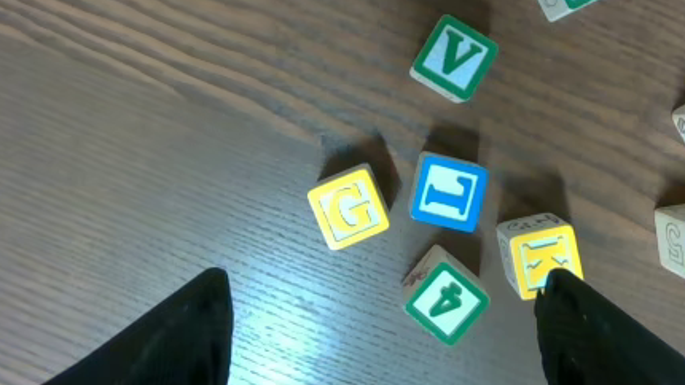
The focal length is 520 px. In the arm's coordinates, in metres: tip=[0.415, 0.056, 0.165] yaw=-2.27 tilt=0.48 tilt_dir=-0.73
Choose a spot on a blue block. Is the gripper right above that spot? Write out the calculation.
Blue block: at (450, 186)
Where the gripper would land: (373, 199)
Gap right in the image ≈ 0.035 m
Gap up in the image ≈ 0.006 m
Image right, in the arm's axes = (cos(yaw), sin(yaw)) = (cos(-2.27), sin(-2.27)) = (-0.644, -0.765)
Image up, in the arm's axes = (-sin(yaw), cos(yaw)) = (0.765, -0.644)
Move = gap right × image right + gap up × image up = 0.035 × (-0.644, -0.765) + 0.006 × (0.765, -0.644) = (-0.018, -0.031) m
Target = tip + move = (0.415, 0.056) + (-0.018, -0.031) = (0.397, 0.025) m
Length of the move = √((-0.018)² + (-0.031)²) = 0.036 m
Lined up (within 0.02 m)? 0.036 ≥ 0.02, so no
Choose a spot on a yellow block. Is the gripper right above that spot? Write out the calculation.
Yellow block: at (348, 204)
Where the gripper would land: (373, 199)
Gap right in the image ≈ -0.012 m
Gap up in the image ≈ -0.003 m
Image right, in the arm's axes = (cos(yaw), sin(yaw)) = (cos(-2.27), sin(-2.27)) = (-0.644, -0.765)
Image up, in the arm's axes = (-sin(yaw), cos(yaw)) = (0.765, -0.644)
Move = gap right × image right + gap up × image up = -0.012 × (-0.644, -0.765) + (-0.003) × (0.765, -0.644) = (0.005, 0.011) m
Target = tip + move = (0.415, 0.056) + (0.005, 0.011) = (0.420, 0.067) m
Length of the move = √(0.005² + 0.011²) = 0.012 m
Lined up (within 0.02 m)? 0.012 < 0.02, so yes
